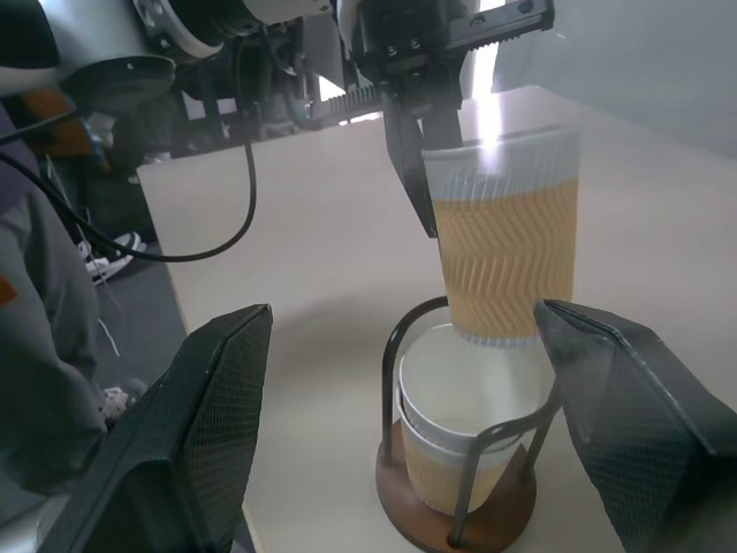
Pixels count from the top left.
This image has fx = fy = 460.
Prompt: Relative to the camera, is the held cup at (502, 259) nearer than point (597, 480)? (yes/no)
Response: No

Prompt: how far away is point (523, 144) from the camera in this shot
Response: 0.167 meters

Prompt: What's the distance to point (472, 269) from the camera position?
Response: 0.193 meters

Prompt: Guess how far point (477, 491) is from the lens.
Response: 0.242 meters

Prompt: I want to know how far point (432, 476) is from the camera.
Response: 0.239 meters

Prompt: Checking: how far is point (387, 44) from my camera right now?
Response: 0.195 meters

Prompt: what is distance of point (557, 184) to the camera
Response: 0.175 meters

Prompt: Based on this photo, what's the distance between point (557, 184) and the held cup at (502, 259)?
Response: 0.036 meters

